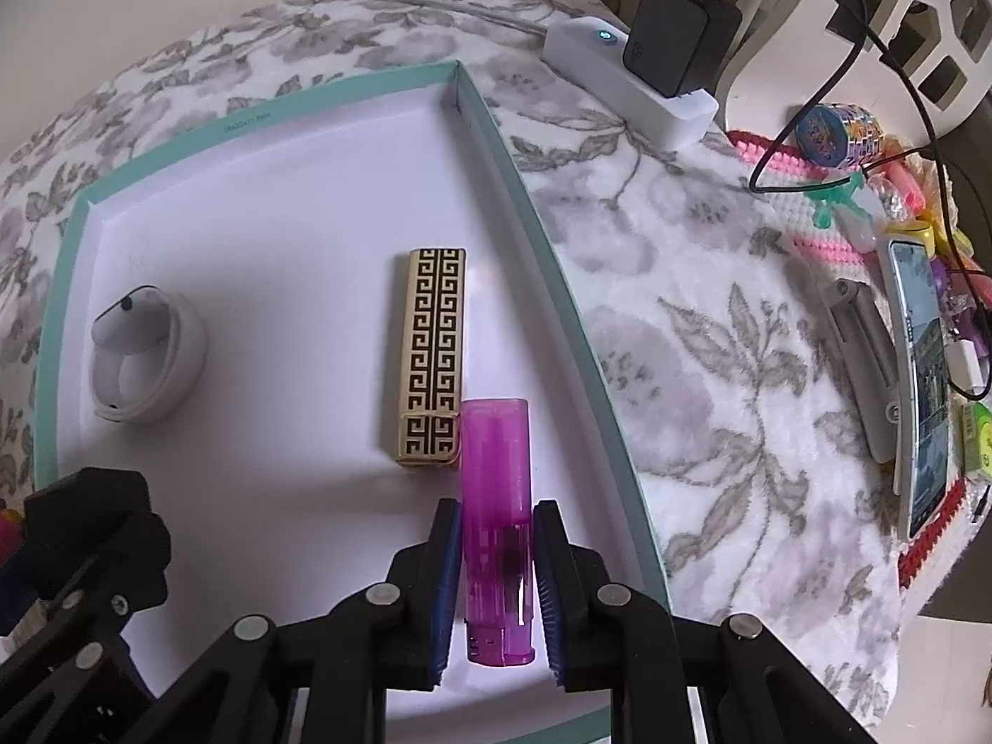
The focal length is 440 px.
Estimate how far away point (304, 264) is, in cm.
16.8
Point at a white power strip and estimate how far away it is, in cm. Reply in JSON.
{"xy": [626, 78], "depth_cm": 19.2}
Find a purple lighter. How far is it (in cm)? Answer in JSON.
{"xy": [497, 522], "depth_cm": 11.2}
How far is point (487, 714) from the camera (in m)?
0.128
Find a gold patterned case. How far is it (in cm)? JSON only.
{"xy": [432, 352], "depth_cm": 14.6}
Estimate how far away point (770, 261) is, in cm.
19.6
